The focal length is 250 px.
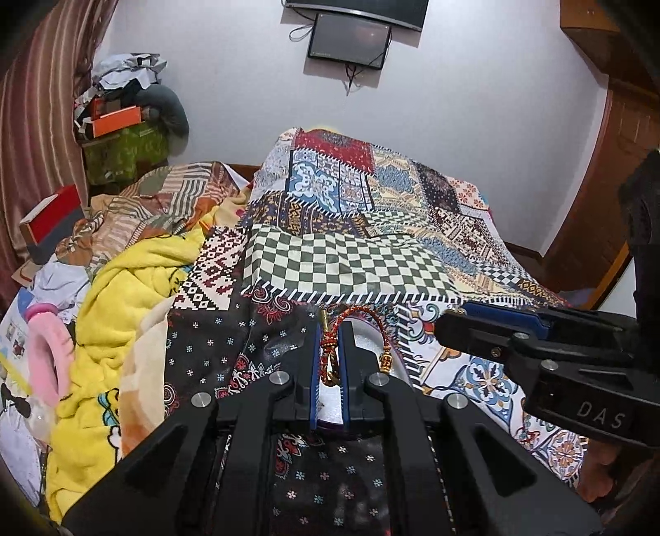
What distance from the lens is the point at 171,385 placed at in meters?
0.180

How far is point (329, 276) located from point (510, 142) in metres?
1.773

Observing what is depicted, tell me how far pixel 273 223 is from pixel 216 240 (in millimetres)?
135

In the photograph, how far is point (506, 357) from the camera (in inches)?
3.16

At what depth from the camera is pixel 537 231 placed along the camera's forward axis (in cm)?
169.3

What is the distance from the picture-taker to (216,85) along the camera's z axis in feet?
3.522

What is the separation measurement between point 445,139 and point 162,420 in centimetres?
169.6

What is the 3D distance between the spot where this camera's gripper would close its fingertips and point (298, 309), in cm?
12.0

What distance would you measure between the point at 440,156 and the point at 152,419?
1.706 m

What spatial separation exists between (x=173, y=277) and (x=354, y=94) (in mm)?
1330

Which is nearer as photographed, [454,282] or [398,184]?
[454,282]

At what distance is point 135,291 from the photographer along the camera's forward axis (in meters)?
0.265

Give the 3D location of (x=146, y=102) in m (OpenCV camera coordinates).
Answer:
(-0.964, -0.855, 0.843)

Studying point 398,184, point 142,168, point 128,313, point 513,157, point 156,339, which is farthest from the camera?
point 513,157

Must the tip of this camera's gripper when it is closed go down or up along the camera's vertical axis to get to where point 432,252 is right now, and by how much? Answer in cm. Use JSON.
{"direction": "up", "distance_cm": 5.4}

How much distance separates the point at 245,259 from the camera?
0.281 meters

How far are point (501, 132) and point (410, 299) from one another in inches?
65.95

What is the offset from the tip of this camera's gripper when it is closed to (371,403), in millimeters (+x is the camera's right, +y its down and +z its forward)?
(13, 8, -60)

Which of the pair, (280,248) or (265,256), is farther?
(280,248)

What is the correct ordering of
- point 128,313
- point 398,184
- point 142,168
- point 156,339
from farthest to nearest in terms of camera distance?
point 142,168, point 398,184, point 128,313, point 156,339

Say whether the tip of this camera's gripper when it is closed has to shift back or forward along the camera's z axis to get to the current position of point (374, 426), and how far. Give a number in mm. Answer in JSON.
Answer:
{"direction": "back", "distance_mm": 65}

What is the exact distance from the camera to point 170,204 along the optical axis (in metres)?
0.708

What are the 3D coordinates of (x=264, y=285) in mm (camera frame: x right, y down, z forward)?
(-65, 19, 238)

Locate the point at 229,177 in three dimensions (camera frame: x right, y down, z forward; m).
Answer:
(-0.369, -0.323, 0.834)

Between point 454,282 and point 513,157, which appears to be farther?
point 513,157

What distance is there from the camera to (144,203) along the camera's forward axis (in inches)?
25.42

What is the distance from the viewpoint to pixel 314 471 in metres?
0.130
